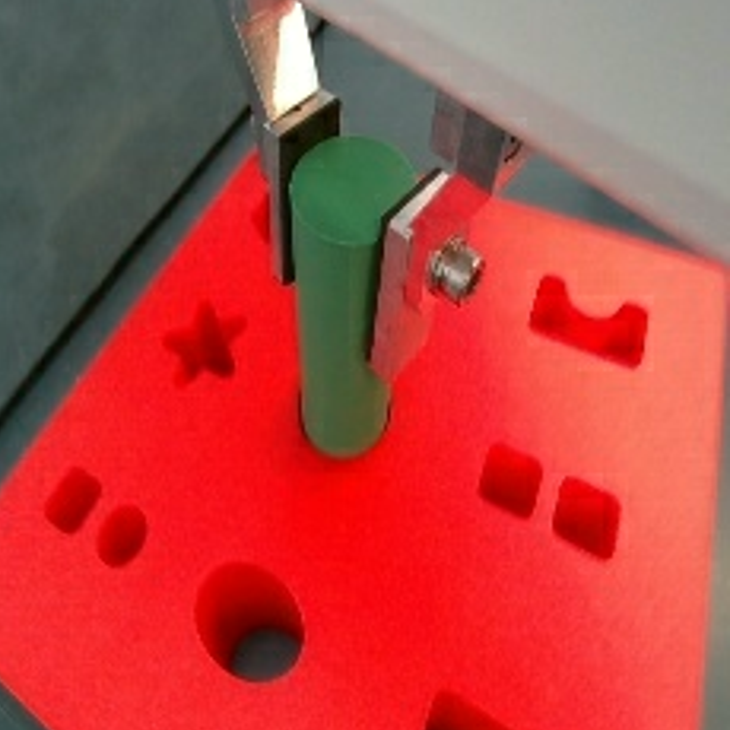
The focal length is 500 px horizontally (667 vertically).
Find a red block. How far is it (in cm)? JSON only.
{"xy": [515, 576], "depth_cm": 15.3}
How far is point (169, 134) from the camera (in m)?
0.362
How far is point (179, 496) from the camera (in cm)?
18.1
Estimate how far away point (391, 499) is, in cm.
17.0
